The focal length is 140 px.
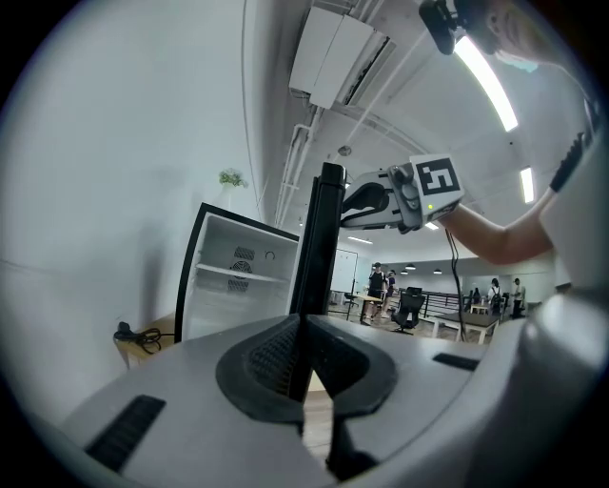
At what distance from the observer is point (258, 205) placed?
270.0 centimetres

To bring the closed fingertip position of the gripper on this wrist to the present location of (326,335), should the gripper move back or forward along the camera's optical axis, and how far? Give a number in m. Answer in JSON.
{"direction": "back", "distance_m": 0.029}

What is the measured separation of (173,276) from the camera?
567 mm

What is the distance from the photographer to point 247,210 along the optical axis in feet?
6.567

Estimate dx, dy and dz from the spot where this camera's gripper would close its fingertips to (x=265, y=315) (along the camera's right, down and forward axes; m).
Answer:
(-0.190, 0.289, 0.530)

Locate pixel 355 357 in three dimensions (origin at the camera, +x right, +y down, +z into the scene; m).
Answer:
(0.027, 0.059, 0.060)

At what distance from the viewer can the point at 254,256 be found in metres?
0.639

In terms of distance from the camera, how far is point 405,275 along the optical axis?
4642mm

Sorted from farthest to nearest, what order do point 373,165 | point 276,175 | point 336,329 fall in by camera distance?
point 276,175
point 373,165
point 336,329

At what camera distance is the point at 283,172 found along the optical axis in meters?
3.271

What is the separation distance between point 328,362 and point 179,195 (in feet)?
2.554

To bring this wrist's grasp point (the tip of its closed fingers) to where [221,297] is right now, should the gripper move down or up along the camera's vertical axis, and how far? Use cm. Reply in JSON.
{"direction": "down", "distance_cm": 17.5}

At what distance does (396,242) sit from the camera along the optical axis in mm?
4582

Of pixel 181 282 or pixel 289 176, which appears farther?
pixel 289 176

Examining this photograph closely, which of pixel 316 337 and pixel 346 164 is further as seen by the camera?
pixel 346 164

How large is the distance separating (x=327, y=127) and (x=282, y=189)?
158.0 centimetres

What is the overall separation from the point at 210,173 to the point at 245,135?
620 mm

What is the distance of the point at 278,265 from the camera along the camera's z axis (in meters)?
0.695

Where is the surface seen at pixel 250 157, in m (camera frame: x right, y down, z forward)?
(-0.582, -0.951, 1.389)

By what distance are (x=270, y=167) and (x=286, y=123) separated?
97.7cm

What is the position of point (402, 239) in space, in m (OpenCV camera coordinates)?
(3.522, -0.160, 4.561)

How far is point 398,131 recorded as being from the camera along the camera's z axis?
1.687 meters

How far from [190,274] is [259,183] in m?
2.276

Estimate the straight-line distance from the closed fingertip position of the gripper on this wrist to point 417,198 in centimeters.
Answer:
21.3

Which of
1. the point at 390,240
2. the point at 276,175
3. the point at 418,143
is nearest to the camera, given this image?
the point at 418,143

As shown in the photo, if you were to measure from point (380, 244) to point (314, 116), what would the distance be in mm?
4387
